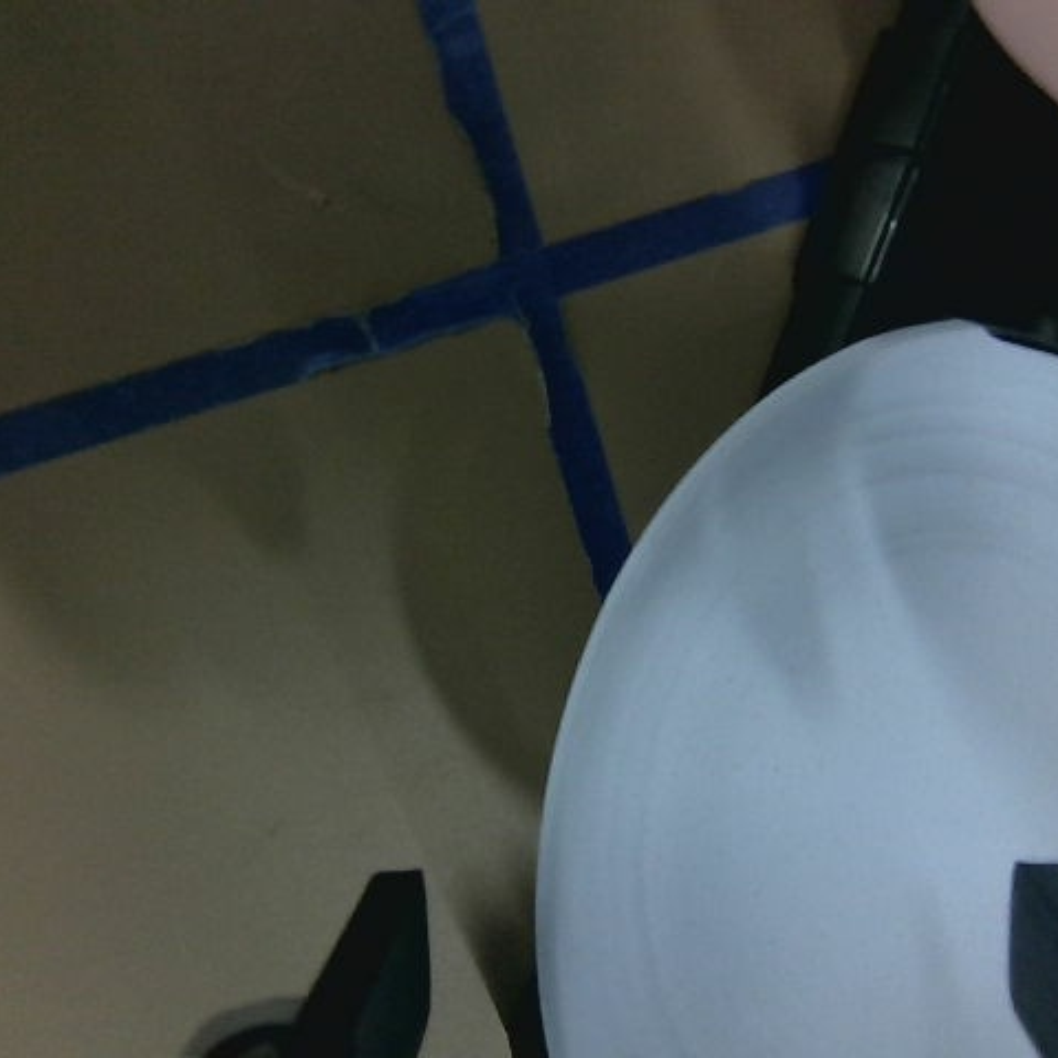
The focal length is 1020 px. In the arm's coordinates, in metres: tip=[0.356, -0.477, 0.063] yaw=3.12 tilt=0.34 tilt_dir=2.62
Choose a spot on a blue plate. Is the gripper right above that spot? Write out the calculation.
Blue plate: pixel (957, 730)
Going straight down, the gripper lands at: (649, 800)
Offset right in the picture: about 0.072 m
Offset up in the picture: about -0.003 m
Picture right, in the arm's axes = (cos(yaw), sin(yaw)) = (cos(3.12), sin(3.12)) = (-1.000, 0.022)
Picture up, in the arm's axes = (-sin(yaw), cos(yaw)) = (-0.022, -1.000)
Move = offset right * picture right + offset up * picture up = 0.072 * (-1.000, 0.022) + (-0.003) * (-0.022, -1.000) = (-0.072, 0.005) m
Target = tip + move = (0.356, -0.477) + (-0.072, 0.005) = (0.284, -0.472) m
Distance to move = sqrt((-0.072)^2 + 0.005^2) = 0.072 m
Lined up (within 0.02 m)? 0.072 >= 0.02, so no
